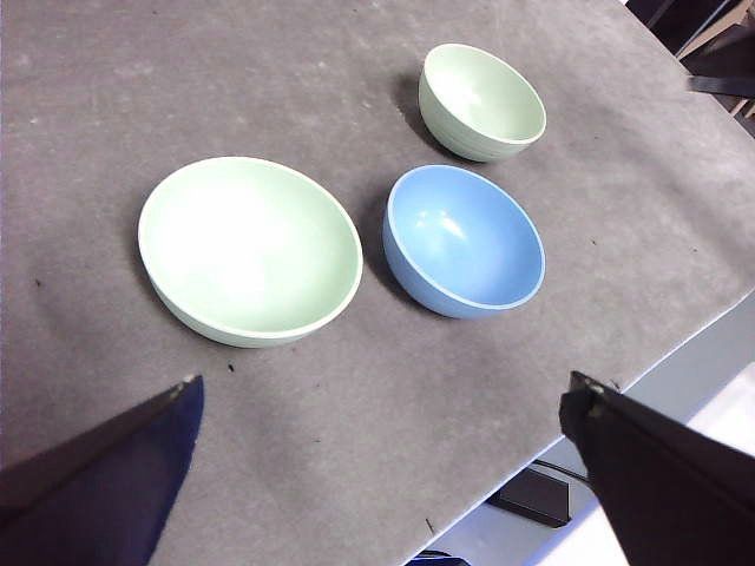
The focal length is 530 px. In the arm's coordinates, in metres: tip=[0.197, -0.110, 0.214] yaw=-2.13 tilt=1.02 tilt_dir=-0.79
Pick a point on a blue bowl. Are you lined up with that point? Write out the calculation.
Blue bowl: at (463, 247)
Where the gripper would land if lowered straight down: (254, 546)
Gap right in the image ≈ 0.143 m
Gap up in the image ≈ 0.241 m
Image right, in the arm's axes = (cos(yaw), sin(yaw)) = (cos(-2.13), sin(-2.13)) = (-0.531, -0.848)
Image up, in the arm's axes = (-sin(yaw), cos(yaw)) = (0.848, -0.531)
Move = gap right × image right + gap up × image up = 0.143 × (-0.531, -0.848) + 0.241 × (0.848, -0.531) = (0.128, -0.249) m
Goal = tip + move = (0.197, -0.110) + (0.128, -0.249) = (0.325, -0.359) m
Distance to move = √(0.128² + (-0.249)²) = 0.280 m
Lined up (within 0.02 m)? 0.280 ≥ 0.02, so no
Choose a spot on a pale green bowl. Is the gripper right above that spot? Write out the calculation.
Pale green bowl: at (250, 248)
Where the gripper would land if lowered straight down: (254, 546)
Gap right in the image ≈ -0.032 m
Gap up in the image ≈ 0.189 m
Image right, in the arm's axes = (cos(yaw), sin(yaw)) = (cos(-2.13), sin(-2.13)) = (-0.531, -0.848)
Image up, in the arm's axes = (-sin(yaw), cos(yaw)) = (0.848, -0.531)
Move = gap right × image right + gap up × image up = -0.032 × (-0.531, -0.848) + 0.189 × (0.848, -0.531) = (0.177, -0.073) m
Goal = tip + move = (0.197, -0.110) + (0.177, -0.073) = (0.374, -0.183) m
Distance to move = √(0.177² + (-0.073)²) = 0.191 m
Lined up (within 0.02 m)? 0.191 ≥ 0.02, so no
